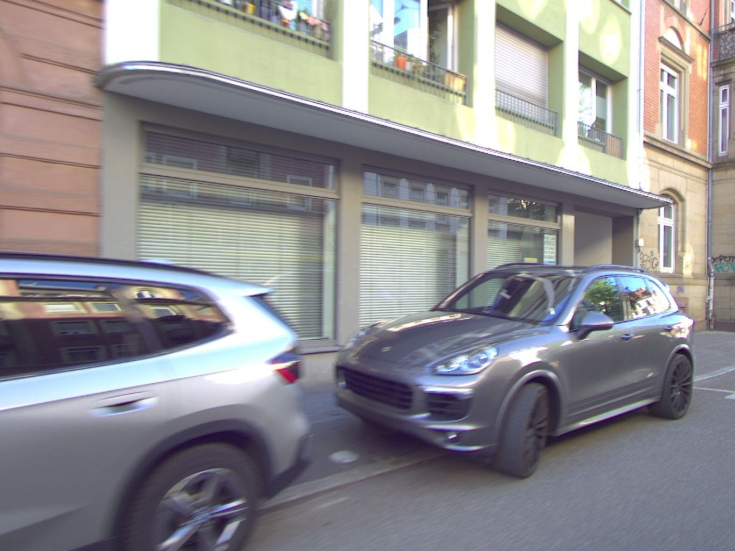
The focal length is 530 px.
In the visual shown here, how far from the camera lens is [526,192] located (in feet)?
33.9

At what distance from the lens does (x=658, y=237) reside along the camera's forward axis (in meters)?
15.6

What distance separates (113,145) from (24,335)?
2.91m

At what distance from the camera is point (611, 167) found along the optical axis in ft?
40.4

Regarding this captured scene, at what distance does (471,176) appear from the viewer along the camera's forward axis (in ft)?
30.6

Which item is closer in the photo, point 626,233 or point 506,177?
point 506,177

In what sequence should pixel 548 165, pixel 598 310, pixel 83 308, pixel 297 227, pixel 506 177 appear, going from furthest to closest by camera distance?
1. pixel 506 177
2. pixel 548 165
3. pixel 297 227
4. pixel 598 310
5. pixel 83 308

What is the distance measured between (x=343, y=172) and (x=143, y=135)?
8.76ft

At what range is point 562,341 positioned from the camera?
4.46 m

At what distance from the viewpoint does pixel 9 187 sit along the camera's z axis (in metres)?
5.29

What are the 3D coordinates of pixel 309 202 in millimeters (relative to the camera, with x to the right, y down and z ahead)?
(-834, -1035, 7912)

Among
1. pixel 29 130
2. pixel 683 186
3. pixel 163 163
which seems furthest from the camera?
pixel 683 186

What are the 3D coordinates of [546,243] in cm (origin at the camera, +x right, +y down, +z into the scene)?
(371, -63, 1086)

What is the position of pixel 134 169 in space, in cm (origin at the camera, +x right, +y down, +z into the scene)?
(-251, -110, 591)

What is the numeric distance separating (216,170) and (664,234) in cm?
1324

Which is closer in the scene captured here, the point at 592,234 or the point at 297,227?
the point at 297,227

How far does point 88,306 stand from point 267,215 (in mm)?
3838

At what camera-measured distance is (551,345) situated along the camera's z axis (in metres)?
4.30

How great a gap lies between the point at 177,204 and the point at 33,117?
1716 mm

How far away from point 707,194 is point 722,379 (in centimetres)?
1045

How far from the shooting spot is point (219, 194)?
23.0ft

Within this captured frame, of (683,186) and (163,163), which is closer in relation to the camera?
(163,163)

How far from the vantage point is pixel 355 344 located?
15.7ft
